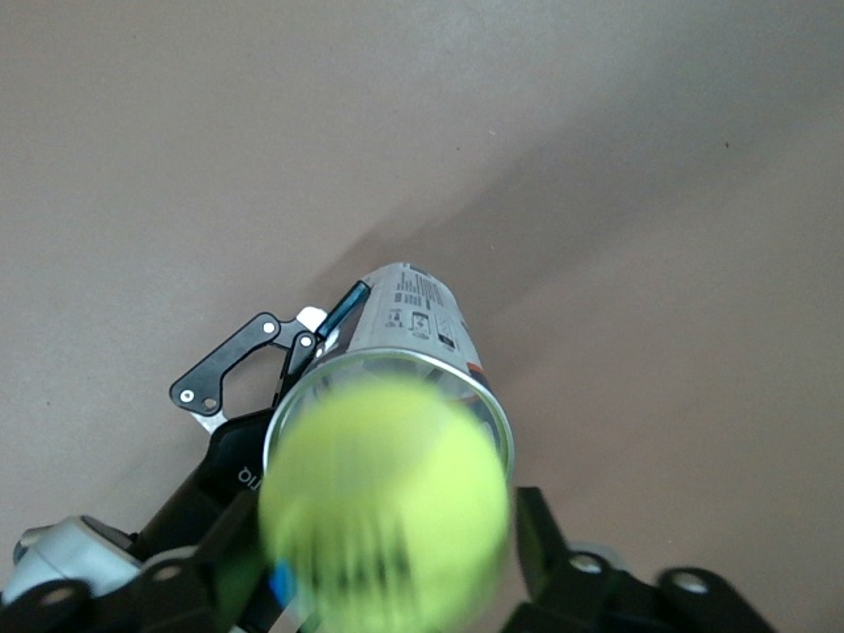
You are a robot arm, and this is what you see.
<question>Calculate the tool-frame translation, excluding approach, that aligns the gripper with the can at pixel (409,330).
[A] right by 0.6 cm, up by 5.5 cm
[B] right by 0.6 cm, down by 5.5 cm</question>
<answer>[A] right by 0.6 cm, up by 5.5 cm</answer>
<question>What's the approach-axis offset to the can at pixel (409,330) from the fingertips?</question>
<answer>0.9 cm</answer>
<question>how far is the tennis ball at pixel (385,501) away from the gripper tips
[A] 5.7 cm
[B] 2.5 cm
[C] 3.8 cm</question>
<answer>[A] 5.7 cm</answer>
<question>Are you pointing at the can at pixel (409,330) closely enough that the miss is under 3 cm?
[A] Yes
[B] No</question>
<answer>[B] No</answer>
